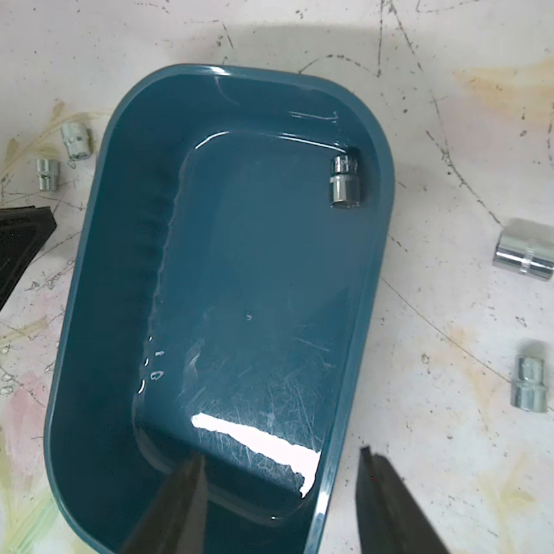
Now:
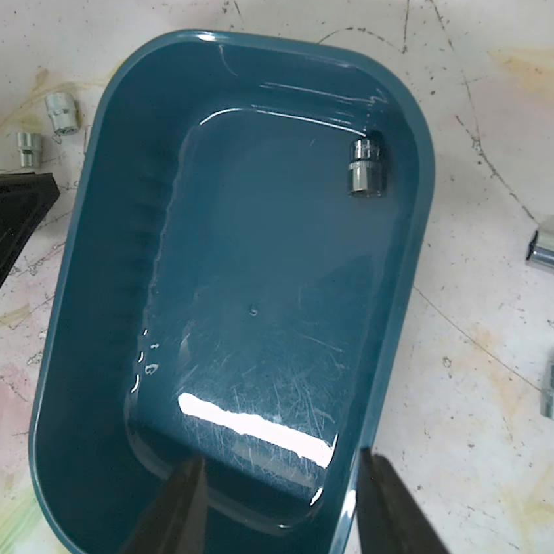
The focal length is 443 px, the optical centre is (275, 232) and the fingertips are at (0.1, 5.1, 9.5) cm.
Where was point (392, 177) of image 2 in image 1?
[369, 189]
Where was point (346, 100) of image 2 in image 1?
[328, 121]
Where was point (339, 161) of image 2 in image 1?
[321, 176]
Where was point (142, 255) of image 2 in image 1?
[147, 267]
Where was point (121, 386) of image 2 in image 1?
[129, 388]
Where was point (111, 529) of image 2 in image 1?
[126, 519]
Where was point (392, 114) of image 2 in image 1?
[364, 133]
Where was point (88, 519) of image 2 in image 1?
[104, 511]
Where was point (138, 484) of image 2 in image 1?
[145, 480]
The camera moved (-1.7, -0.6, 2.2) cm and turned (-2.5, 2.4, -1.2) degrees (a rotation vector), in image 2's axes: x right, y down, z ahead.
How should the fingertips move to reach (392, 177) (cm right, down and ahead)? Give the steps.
In image 1: (369, 189)
Lens distortion: small
With the camera's turn undone = (369, 189) rotated by (2.5, -2.4, 1.2) degrees = (351, 172)
Shift in x = 351 − 392 = -41 px
Pixels from centre = 351 − 275 = 76 px
Depth = (focal length × move right − pixels from centre × move ahead) / shift = (443 × (-1.7) − 76 × 2.2) / (-41) = (-753.1 − 167.2) / (-41) = -920.3 / (-41) = 22.4 cm
Right of the camera ≈ 6.0 cm
Down from the camera ≈ -2.6 cm
From the fingertips = (right, down, depth) − fingertips = (6.0, -2.6, 22.4) − (0.1, 5.1, 9.5) = (5.9, -7.7, 12.9) cm
Between the fingers? no
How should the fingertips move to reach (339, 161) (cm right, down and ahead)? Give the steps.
In image 1: (321, 176)
Lens distortion: small
With the camera's turn undone = (321, 176) rotated by (2.5, -2.4, 1.2) degrees = (304, 157)
Shift in x = 304 − 339 = -35 px
Pixels from centre = 304 − 275 = 29 px
Depth = (focal length × move right − pixels from centre × move ahead) / shift = (443 × (-1.7) − 29 × 2.2) / (-35) = (-753.1 − 63.8) / (-35) = -816.9 / (-35) = 23.3 cm
Right of the camera ≈ 3.4 cm
Down from the camera ≈ -3.5 cm
From the fingertips = (right, down, depth) − fingertips = (3.4, -3.5, 23.3) − (0.1, 5.1, 9.5) = (3.3, -8.6, 13.8) cm
Between the fingers? no
